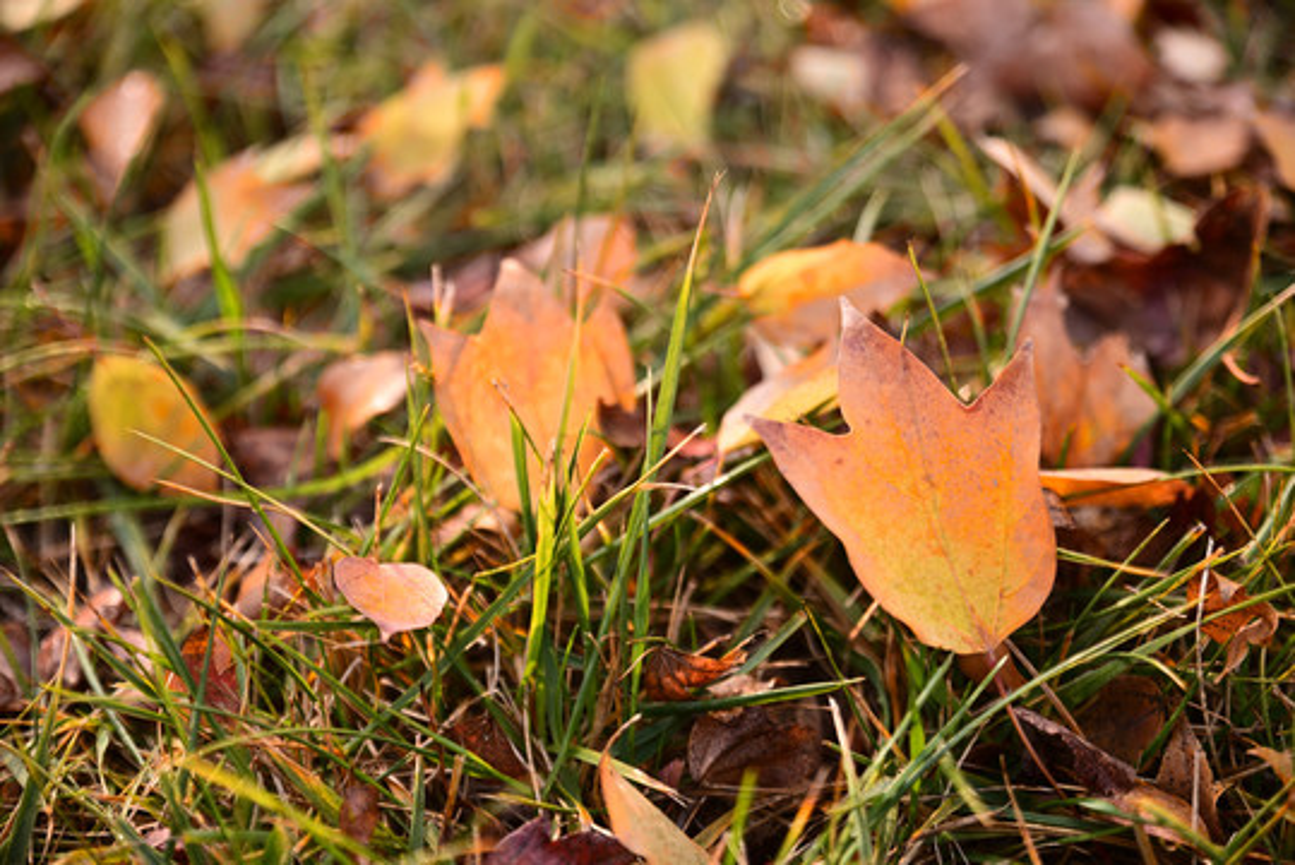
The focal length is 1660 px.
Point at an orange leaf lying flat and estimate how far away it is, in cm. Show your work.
Pixel: (931, 491)
Endpoints: (844, 306), (1012, 630)
Span in pixels = √((1012 - 844)² + (630 - 306)²) = 365 px
Real span ≈ 6.8 cm
Distance = focal length · real span / span in pixels = 1660 · 6.8 / 365 = 30.9 cm
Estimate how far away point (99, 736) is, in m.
0.335
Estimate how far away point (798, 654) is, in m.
0.355
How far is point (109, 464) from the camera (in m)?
0.397
